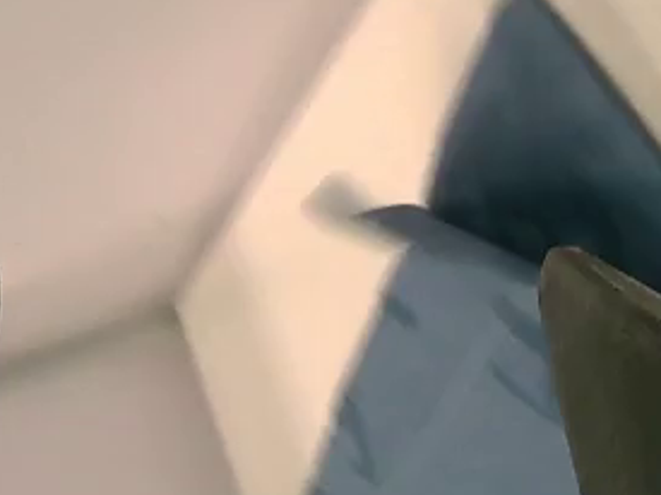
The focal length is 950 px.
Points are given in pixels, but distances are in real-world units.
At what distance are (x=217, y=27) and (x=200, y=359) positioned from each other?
22.28 inches

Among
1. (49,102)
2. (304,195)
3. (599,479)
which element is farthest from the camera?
(304,195)

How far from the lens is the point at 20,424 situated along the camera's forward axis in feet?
2.749

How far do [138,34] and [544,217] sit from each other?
4.96 inches

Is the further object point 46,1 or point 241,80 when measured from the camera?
point 241,80

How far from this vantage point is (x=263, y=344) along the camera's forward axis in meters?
0.570

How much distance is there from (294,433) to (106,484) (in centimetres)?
34.8

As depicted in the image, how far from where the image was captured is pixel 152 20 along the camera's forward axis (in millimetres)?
263

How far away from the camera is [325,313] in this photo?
1.422 ft

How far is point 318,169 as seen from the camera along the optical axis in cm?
38.5

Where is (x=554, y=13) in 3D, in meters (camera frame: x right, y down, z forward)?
(0.050, -0.052, 0.208)

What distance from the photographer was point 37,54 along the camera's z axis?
0.842 feet

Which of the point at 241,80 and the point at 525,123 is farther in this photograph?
the point at 241,80

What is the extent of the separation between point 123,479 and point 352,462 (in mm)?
448

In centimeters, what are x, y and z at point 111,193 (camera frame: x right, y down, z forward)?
(-10.0, -2.5, 42.5)

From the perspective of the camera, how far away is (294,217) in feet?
1.422

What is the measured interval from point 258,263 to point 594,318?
40.0cm

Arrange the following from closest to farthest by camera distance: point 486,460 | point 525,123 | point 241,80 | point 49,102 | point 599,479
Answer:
point 599,479
point 525,123
point 49,102
point 486,460
point 241,80

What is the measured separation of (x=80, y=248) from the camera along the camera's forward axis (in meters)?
0.517

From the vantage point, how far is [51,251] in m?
0.496

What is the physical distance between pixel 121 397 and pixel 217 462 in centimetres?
10.5

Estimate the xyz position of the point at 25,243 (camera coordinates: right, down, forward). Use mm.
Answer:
(-151, -2, 463)

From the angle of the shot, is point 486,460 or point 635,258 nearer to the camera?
point 635,258
